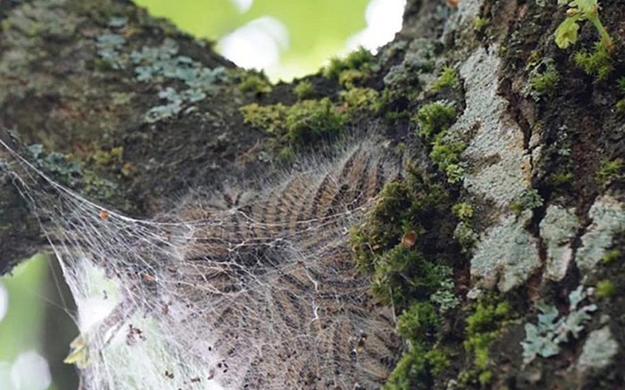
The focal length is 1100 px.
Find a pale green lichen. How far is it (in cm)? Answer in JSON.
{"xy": [490, 134], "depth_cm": 28.2}
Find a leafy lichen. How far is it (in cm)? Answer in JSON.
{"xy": [555, 327], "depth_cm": 23.5}
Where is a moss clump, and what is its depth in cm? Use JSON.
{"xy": [296, 120], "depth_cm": 33.9}
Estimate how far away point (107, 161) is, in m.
0.353
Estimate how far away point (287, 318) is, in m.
0.293
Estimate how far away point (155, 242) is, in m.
0.332
